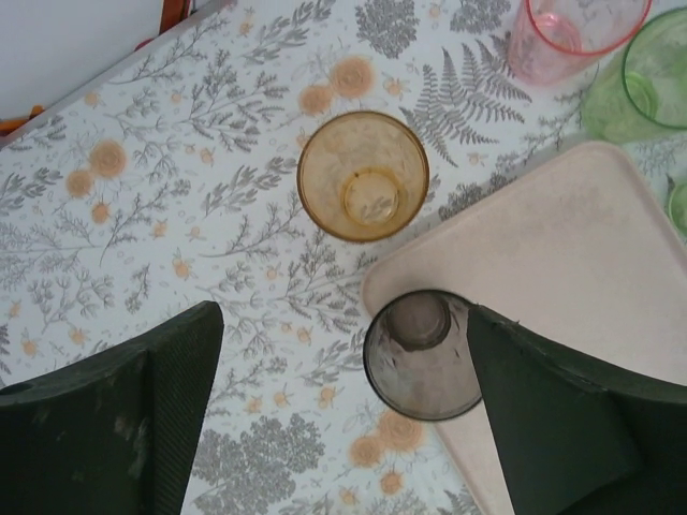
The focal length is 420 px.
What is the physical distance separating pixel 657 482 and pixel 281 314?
0.371 metres

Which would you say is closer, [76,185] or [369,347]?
[369,347]

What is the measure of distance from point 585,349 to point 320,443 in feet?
0.871

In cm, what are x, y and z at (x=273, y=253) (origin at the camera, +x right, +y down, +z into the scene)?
(-6.5, -0.5, 41.5)

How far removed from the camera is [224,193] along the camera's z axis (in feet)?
1.374

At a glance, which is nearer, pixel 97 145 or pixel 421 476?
pixel 421 476

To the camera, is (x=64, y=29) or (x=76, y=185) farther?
(x=76, y=185)

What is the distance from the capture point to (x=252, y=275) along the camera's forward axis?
16.45 inches

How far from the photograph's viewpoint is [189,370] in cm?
11.8

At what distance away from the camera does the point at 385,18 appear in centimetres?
39.5

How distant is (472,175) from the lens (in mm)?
390

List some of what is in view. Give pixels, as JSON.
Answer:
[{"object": "smoky grey glass", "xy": [421, 355]}]

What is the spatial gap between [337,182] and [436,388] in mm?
198

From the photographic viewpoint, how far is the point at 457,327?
1.271 feet

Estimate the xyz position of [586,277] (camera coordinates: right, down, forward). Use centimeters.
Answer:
(22.4, 1.7, 37.8)

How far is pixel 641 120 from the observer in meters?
0.295

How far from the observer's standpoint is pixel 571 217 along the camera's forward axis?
0.378 meters

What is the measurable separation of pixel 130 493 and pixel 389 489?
37.9cm
